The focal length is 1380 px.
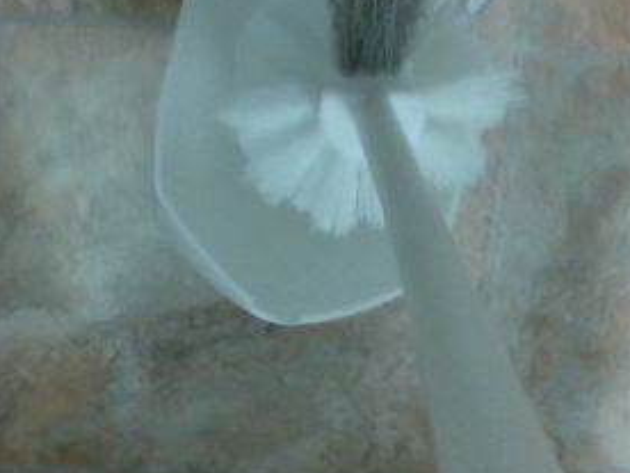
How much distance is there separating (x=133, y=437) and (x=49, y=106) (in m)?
0.142

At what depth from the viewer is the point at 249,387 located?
0.556 meters

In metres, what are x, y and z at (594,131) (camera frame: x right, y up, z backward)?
(0.103, 0.039, -0.521)

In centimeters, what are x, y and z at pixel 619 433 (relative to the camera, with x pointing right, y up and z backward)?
(12.0, -7.7, -56.7)

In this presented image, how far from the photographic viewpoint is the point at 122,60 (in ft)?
1.655

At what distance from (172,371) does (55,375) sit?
4.6cm

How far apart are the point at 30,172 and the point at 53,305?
5.5 centimetres

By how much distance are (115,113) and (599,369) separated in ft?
0.702

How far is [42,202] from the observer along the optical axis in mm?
522

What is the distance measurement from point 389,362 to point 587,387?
0.078 metres

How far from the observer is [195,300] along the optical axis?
54.1 centimetres

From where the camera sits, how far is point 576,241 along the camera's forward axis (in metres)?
0.537

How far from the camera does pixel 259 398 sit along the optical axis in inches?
21.96

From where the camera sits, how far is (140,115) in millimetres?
514

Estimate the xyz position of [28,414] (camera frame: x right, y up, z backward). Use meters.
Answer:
(-0.115, -0.071, -0.554)

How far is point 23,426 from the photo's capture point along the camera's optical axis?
556mm

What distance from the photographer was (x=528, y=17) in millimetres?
505
